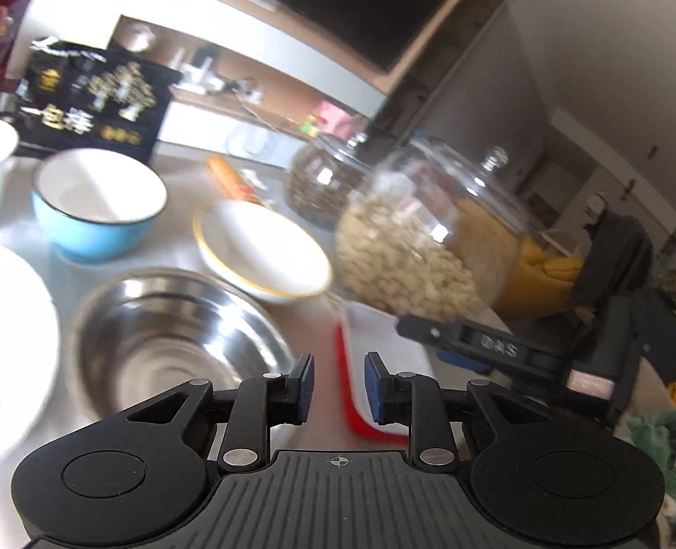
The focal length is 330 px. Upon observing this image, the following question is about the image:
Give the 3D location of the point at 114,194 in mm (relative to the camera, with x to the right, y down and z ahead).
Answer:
(-244, -89, 299)

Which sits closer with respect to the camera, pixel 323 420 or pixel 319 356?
pixel 323 420

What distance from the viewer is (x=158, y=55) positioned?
1.277 metres

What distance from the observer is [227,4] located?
3.569ft

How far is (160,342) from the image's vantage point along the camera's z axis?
0.791 ft

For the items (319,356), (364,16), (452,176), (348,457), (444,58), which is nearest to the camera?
(348,457)

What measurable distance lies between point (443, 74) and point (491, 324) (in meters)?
2.312

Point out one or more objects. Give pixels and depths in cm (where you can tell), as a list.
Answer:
- blue bowl [96,208]: 29.8 cm
- red underside [381,342]: 42.0 cm
- steel bowl [167,333]: 24.3 cm
- white plate [12,324]

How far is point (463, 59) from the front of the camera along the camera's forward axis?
7.171ft

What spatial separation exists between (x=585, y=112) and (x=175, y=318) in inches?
200.92

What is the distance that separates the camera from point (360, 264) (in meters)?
0.438

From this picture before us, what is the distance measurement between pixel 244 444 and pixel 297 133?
6.986 ft

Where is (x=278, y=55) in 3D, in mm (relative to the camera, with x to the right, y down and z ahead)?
(-308, -1144, 1445)

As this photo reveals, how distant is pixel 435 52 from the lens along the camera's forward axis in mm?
2021

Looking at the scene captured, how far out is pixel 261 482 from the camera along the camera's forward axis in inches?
2.01

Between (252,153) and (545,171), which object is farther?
(545,171)

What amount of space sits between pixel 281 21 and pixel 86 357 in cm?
189.4

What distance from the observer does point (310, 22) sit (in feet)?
4.834
